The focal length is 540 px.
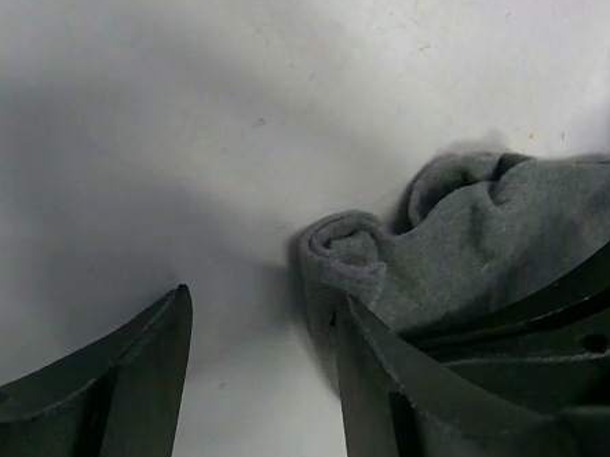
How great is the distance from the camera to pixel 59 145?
11.8 cm

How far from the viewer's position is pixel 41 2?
106 millimetres

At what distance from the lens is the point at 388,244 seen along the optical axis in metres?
0.184

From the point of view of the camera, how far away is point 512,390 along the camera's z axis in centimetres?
18.2

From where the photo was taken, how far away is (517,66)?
0.648 ft

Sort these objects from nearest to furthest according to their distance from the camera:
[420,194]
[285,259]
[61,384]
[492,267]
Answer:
1. [61,384]
2. [285,259]
3. [420,194]
4. [492,267]

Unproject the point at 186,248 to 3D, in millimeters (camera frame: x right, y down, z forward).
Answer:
(-32, 6, 146)

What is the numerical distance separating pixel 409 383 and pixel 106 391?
47 millimetres

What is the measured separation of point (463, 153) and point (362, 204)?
1.87 inches

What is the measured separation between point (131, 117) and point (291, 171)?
5.0 cm

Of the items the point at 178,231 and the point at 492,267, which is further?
the point at 492,267

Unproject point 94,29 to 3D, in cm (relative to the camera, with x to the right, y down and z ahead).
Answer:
(-4.5, -4.2, 11.3)

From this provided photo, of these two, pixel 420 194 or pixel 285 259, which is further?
pixel 420 194

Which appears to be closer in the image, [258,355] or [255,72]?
[255,72]

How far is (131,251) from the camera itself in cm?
13.7

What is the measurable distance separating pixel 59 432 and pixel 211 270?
9.1 centimetres

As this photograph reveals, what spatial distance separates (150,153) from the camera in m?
0.130

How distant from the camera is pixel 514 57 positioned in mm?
195

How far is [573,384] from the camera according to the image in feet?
0.583

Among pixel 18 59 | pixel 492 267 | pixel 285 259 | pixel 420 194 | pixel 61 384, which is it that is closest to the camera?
pixel 61 384

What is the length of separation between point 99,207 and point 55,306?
1.08 inches

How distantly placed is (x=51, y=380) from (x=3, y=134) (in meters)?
0.058

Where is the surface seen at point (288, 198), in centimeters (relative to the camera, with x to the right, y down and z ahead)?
(-0.5, -0.9, 16.0)
